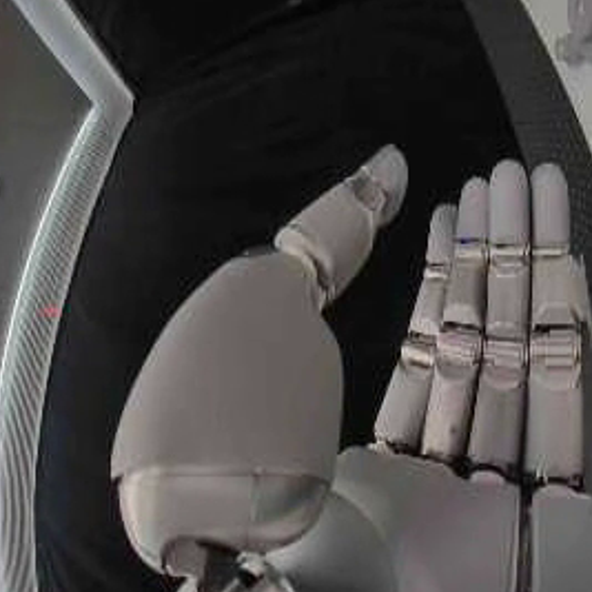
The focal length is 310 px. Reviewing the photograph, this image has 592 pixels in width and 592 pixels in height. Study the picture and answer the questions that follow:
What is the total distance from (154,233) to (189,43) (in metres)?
0.88

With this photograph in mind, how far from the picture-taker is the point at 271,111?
1.05m

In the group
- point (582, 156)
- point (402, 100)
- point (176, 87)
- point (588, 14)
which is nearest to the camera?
point (588, 14)

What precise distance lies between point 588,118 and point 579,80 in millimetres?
27

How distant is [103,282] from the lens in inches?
50.11

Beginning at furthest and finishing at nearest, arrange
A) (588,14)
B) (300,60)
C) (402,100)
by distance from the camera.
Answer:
(300,60) → (402,100) → (588,14)

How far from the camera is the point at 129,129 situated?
1.63 m

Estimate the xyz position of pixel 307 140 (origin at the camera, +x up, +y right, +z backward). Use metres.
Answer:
(0.397, 0.026, -0.923)

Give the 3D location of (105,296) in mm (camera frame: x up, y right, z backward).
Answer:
(-7, -854, -1232)

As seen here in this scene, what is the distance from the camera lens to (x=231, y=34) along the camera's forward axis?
4.297 feet

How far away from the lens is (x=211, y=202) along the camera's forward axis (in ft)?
3.45

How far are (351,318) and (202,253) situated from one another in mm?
557

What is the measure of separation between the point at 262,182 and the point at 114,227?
0.89 meters

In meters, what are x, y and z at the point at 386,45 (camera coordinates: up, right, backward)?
(0.713, 0.292, -0.887)

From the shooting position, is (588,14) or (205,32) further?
(205,32)

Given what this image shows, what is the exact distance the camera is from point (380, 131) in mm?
791

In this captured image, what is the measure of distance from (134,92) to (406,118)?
1.70 metres

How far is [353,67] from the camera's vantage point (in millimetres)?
925

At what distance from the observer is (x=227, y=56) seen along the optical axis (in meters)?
1.35

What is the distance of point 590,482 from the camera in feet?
0.56

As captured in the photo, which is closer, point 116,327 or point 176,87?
point 116,327

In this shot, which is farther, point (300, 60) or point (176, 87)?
point (176, 87)

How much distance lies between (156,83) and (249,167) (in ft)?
3.71
